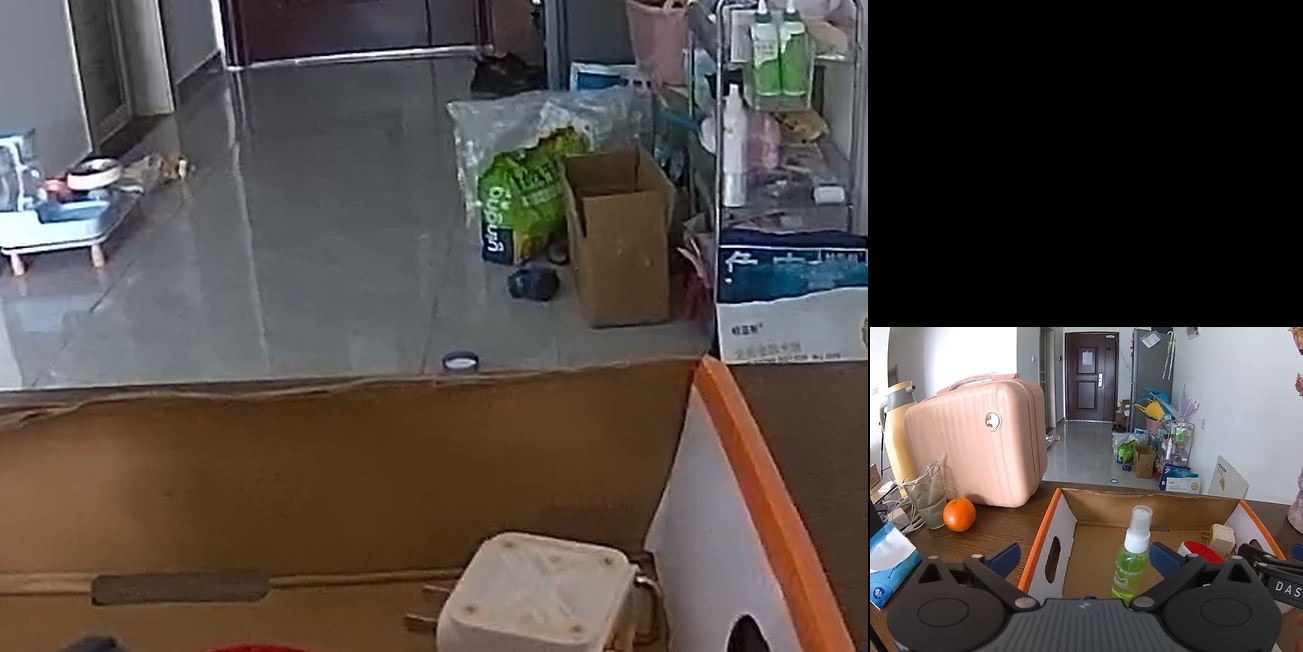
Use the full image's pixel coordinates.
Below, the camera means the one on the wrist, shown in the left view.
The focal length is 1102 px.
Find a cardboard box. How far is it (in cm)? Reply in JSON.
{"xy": [768, 493], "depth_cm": 24.0}
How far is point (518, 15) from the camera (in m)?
3.81
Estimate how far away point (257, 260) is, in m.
2.65
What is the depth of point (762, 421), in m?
0.40
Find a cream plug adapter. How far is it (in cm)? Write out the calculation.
Position in the image: (540, 633)
Edge pixels: (440, 610), (631, 650)
Size in the image = sqrt((631 - 440)**2 + (650 - 610)**2) = 195 px
Real size ~ 4.8 cm
Depth = focal length * real size / size in the image = 1102 * 4.8 / 195 = 27.1 cm
